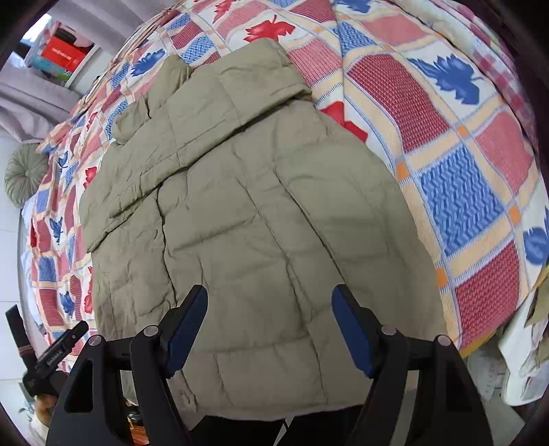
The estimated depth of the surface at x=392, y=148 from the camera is 17.9 cm.
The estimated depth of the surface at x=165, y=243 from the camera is 26.3 cm.
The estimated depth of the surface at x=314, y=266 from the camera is 18.5 cm.
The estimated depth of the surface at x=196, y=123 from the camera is 24.7 cm.
